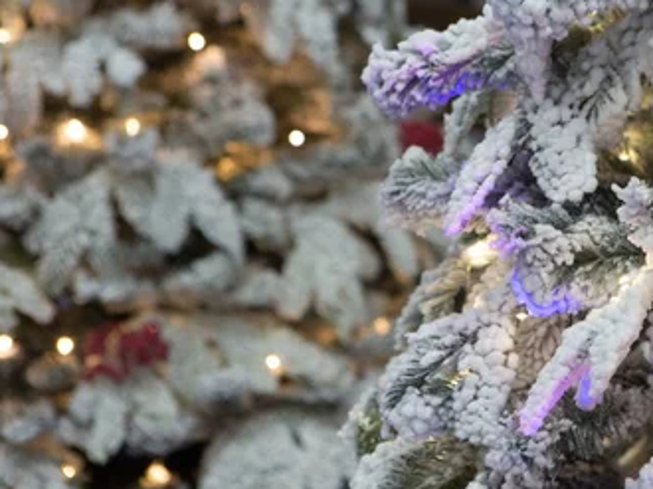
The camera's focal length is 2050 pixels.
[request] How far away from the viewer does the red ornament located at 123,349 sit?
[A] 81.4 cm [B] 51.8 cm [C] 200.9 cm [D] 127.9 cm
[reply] C
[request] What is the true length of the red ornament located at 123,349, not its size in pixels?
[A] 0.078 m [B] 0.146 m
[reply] A
